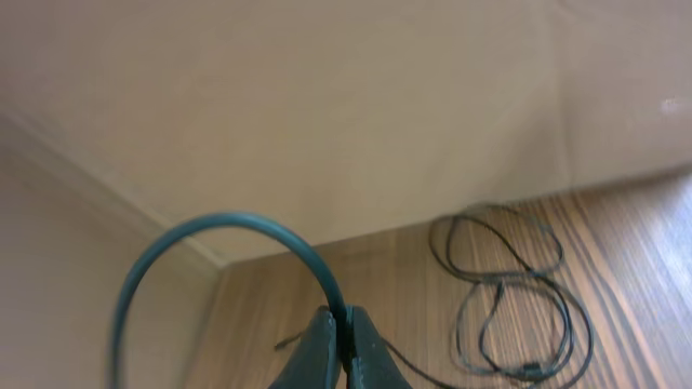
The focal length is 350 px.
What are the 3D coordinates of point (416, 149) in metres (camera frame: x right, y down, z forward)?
(0.097, -0.058, 0.459)

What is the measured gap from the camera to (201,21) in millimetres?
355

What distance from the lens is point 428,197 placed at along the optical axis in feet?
1.738

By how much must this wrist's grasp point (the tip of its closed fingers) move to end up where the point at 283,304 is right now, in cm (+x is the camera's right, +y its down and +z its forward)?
(-10.3, 16.0, 52.2)

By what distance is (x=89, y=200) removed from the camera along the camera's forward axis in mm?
546

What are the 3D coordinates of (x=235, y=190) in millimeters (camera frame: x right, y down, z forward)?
(-172, -5, 562)

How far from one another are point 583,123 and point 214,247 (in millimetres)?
651

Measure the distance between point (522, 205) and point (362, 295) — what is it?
10.73 inches

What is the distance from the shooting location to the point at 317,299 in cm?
58.7

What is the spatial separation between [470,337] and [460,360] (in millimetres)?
30

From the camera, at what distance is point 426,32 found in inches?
13.52

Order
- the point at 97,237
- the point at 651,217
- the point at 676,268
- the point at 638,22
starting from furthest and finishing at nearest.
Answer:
the point at 97,237
the point at 651,217
the point at 676,268
the point at 638,22

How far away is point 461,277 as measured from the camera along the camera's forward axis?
48.6cm

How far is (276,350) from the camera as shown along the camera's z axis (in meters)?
0.564

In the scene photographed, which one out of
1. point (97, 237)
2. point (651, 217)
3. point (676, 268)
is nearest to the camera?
point (676, 268)

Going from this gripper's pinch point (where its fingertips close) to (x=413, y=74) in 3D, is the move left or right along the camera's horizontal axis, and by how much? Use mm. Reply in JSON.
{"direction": "right", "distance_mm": 77}

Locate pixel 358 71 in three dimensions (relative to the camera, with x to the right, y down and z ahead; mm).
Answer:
(18, -133, 383)

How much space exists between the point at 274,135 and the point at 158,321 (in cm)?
39.6

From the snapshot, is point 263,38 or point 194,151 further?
point 194,151

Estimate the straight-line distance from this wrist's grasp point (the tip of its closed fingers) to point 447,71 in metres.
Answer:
0.342

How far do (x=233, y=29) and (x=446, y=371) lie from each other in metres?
0.455

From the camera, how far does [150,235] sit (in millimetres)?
619

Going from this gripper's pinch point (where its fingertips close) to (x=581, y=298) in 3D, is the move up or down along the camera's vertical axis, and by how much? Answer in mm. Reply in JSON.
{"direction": "down", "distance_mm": 85}

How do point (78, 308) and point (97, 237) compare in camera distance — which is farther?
point (97, 237)

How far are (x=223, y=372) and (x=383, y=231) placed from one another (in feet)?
1.184

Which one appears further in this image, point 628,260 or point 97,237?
point 97,237

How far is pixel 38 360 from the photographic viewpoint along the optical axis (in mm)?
447
